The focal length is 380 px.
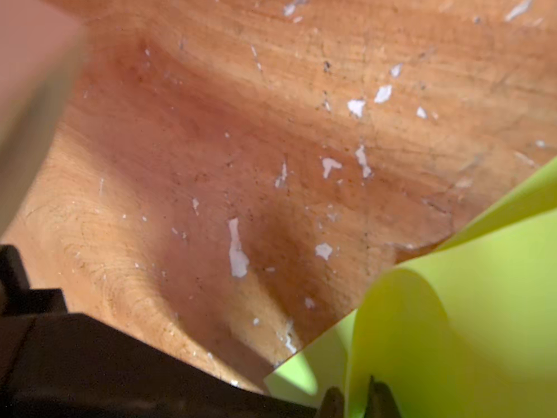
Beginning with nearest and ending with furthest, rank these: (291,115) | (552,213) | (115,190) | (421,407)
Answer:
(552,213) → (421,407) → (291,115) → (115,190)

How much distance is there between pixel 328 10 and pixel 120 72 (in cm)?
10.7

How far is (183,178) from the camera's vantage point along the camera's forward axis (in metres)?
0.152

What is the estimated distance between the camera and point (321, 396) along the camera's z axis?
4.59 inches

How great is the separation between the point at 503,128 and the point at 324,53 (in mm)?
50

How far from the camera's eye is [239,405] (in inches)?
3.93

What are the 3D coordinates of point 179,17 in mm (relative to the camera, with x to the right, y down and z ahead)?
(-33, -63, 140)

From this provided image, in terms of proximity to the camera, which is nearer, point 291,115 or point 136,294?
point 291,115

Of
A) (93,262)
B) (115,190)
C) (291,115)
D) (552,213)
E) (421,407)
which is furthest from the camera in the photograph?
(93,262)

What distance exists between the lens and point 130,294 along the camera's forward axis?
194 millimetres

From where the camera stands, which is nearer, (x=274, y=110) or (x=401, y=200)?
(x=401, y=200)

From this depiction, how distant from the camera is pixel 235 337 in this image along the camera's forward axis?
0.472 feet

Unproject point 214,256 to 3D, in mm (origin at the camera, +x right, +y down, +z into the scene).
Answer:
(-22, 16, 145)

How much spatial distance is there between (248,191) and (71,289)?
15.9 centimetres

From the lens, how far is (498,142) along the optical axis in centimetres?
7.2

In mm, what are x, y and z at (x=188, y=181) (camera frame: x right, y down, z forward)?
(-32, -10, 150)

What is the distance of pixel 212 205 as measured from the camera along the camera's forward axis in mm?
142

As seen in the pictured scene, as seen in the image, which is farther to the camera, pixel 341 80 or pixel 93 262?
pixel 93 262

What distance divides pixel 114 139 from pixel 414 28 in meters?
0.143

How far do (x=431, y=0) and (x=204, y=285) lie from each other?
0.120 meters

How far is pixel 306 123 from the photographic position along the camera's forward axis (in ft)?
0.352

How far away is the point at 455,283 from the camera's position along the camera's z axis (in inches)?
3.19

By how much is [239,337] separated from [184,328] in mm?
34
